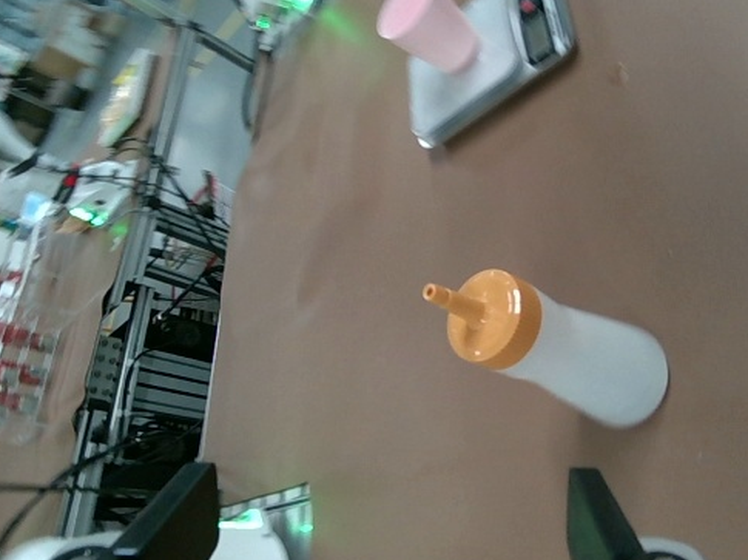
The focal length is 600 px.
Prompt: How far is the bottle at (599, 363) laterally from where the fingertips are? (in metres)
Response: Right by 0.113 metres

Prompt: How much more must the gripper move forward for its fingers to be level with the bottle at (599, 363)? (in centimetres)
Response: ~20.2 centimetres

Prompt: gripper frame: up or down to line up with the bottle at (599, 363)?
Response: Down

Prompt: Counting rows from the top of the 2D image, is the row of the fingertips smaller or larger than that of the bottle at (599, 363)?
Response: Larger

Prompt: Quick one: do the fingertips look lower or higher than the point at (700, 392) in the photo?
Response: Lower

